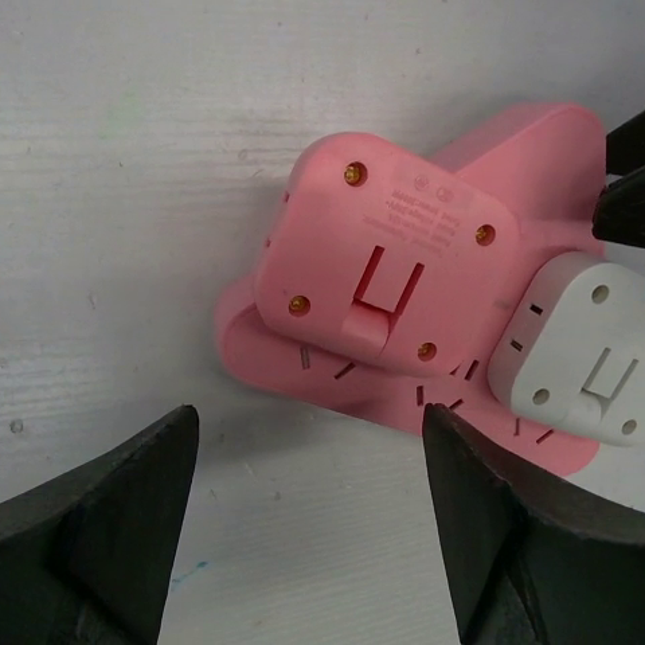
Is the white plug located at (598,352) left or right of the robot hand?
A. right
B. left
A
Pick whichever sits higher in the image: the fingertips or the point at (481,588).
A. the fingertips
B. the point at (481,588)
A
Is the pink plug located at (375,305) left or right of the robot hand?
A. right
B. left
A
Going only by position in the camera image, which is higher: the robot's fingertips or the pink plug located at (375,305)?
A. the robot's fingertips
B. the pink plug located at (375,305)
B
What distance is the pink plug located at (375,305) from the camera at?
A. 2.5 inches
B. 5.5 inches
B
